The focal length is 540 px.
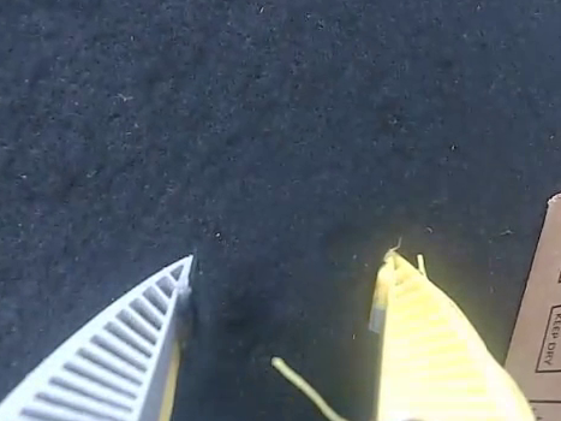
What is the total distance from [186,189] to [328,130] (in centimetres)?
5.5

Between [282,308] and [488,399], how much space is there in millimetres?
85

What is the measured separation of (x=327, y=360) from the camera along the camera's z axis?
0.165 meters

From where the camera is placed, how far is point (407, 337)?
4.15 inches

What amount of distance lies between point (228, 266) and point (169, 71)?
69 millimetres

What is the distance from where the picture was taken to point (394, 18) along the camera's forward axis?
0.217m

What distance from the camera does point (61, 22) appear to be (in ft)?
0.584

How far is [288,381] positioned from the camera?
160 millimetres

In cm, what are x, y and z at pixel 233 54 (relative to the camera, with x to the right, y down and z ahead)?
(-1.7, -5.5, 19.2)

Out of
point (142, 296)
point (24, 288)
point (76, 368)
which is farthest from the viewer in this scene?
point (24, 288)

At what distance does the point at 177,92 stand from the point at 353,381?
0.108m

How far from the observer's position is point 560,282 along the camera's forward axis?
0.174 meters

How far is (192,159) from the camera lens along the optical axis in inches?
6.87

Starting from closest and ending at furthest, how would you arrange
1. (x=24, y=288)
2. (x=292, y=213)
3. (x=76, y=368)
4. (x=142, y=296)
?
(x=76, y=368)
(x=142, y=296)
(x=24, y=288)
(x=292, y=213)

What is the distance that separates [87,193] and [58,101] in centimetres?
3.2

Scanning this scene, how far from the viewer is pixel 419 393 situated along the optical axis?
3.56 inches

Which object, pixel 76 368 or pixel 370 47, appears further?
pixel 370 47

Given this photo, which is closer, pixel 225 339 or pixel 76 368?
pixel 76 368

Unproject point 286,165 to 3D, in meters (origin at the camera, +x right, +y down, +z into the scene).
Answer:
(0.002, -0.015, 0.183)

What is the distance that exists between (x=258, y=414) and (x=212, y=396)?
14mm

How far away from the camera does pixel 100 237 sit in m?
0.159

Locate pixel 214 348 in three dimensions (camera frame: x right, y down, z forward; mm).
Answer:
(-19, 39, 157)
